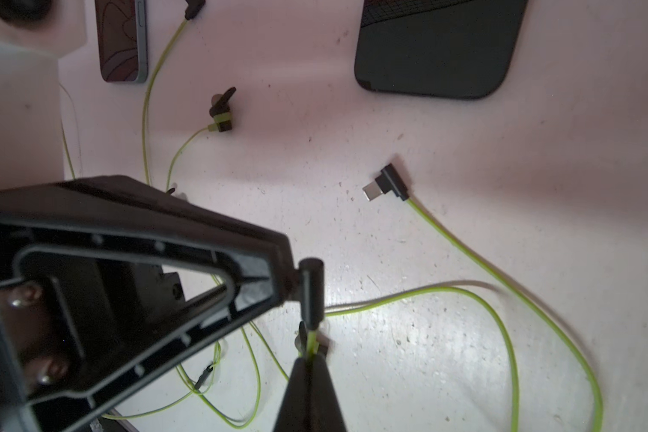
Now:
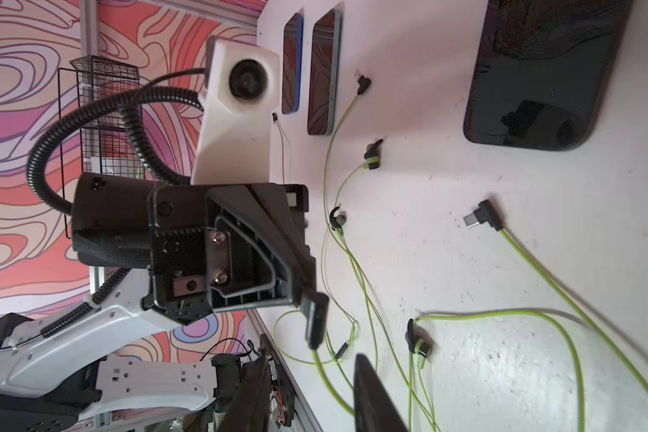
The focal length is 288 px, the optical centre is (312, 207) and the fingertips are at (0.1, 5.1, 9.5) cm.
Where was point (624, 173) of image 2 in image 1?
[539, 124]
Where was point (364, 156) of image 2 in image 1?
[209, 113]
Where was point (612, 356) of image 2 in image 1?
[529, 316]
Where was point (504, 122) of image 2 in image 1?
[405, 64]
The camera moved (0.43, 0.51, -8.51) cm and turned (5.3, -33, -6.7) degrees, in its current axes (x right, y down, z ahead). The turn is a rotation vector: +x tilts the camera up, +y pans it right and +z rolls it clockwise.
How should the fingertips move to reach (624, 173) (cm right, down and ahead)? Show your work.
Same point in image 1: (539, 124)
Lens distortion: small
Corrected for the turn = (539, 124) rotated by (-5.3, 33, 6.7) degrees = (1160, 139)
Disparity in x = 1160 - 624 = 536 px
Pixels from centre = 1160 - 312 = 848 px
Depth = (focal length * move right - pixels from centre * move ahead) / disparity = (288 * 0.43 - 848 * (-8.51)) / 536 = (123.84 - (-7216.48)) / 536 = 7340.32 / 536 = 13.7 cm
Right of the camera = (x - centre x) * depth / focal length = (624 - 312) * 13.7 / 288 = 14.8 cm
Down from the camera = (y - centre y) * depth / focal length = (173 - 207) * 13.7 / 288 = -1.6 cm
Offset = (right, down, depth) - fingertips = (14.8, -1.6, 13.7) - (0.1, 5.1, 9.5) = (14.7, -6.7, 4.2) cm
Between the fingers? no
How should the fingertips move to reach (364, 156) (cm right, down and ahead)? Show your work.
Same point in image 1: (209, 113)
Lens distortion: small
Corrected for the turn = (209, 113) rotated by (-5.3, 33, 6.7) degrees = (390, 143)
Disparity in x = 390 - 364 = 26 px
Pixels from centre = 390 - 312 = 78 px
Depth = (focal length * move right - pixels from centre * move ahead) / disparity = (288 * 0.43 - 78 * (-8.51)) / 26 = (123.84 - (-663.78)) / 26 = 787.62 / 26 = 30.3 cm
Right of the camera ≈ 5.4 cm
Down from the camera ≈ -5.0 cm
Offset = (right, down, depth) - fingertips = (5.4, -5.0, 30.3) - (0.1, 5.1, 9.5) = (5.3, -10.1, 20.8) cm
Between the fingers? no
